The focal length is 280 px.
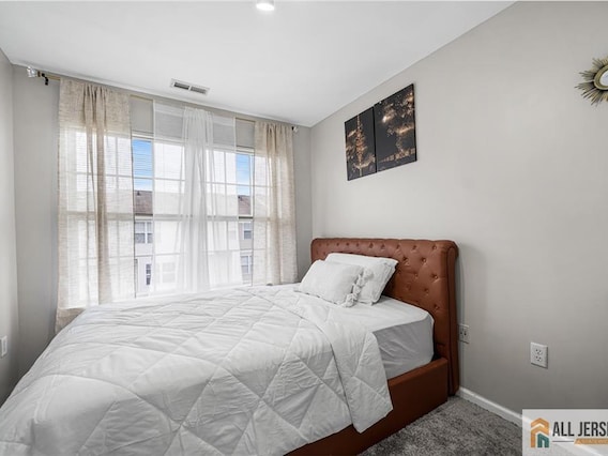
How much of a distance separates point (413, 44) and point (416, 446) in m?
2.63

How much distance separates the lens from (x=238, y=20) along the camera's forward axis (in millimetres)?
1859

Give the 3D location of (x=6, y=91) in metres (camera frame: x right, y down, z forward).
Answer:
(-2.26, -1.04, 2.26)

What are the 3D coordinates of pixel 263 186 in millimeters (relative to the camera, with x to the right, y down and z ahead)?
(-469, -490, 3369)

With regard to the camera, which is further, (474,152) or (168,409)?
(474,152)

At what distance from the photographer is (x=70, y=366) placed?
1.17 metres

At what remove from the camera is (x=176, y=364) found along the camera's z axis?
3.89ft

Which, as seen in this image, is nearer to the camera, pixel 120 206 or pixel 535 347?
pixel 535 347

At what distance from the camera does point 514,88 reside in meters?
1.66

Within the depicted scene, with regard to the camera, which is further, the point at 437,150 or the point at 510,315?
the point at 437,150

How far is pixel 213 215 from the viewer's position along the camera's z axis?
3062 millimetres

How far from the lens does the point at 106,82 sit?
105 inches

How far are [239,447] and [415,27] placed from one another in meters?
2.59

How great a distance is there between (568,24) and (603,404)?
1.96 metres

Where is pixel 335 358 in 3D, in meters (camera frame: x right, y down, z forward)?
(0.16, 0.66, 1.42)

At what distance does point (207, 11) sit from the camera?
1.78 m

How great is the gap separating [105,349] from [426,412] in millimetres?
1856

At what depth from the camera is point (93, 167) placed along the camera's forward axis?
257 centimetres

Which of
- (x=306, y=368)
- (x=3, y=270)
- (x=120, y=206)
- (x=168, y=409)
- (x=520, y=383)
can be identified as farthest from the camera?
(x=120, y=206)

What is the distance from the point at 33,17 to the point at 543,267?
348cm

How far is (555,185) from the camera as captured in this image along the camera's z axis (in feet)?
4.84

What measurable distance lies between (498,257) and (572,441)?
3.27 ft

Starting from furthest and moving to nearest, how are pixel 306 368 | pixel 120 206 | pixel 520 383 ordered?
pixel 120 206 → pixel 520 383 → pixel 306 368
